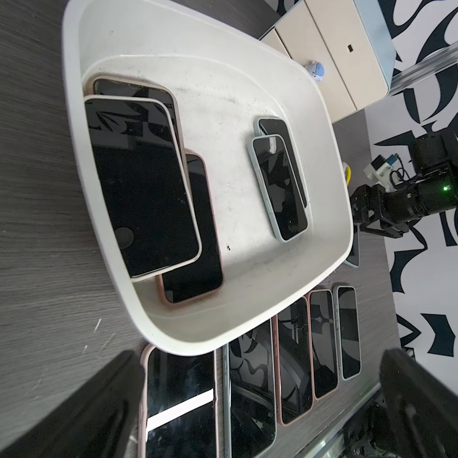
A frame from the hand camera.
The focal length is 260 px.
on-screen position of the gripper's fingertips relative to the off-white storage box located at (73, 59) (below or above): below
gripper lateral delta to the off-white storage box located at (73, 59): 11.7 cm to the left
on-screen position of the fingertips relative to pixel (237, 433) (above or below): above
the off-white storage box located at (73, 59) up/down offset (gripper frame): 10.1 cm up
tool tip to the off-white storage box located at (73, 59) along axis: 12.7 cm
